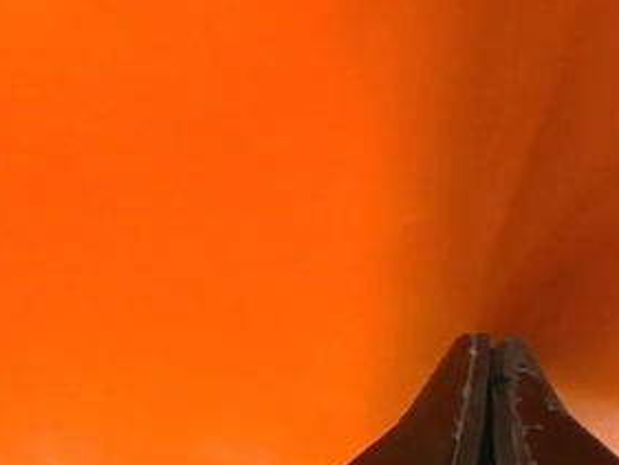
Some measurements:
[request] Determine whether the spot at <611, 115> is located at a distance greater than 0.07 metres from the camera.
[reply] Yes.
[request] Determine whether the spot at <410, 31> is located at a distance greater than 0.35 metres from the camera.
[reply] No.
[request] Determine whether the spot at <142, 230> is located at a distance greater than 0.11 metres from the camera.
[reply] Yes.
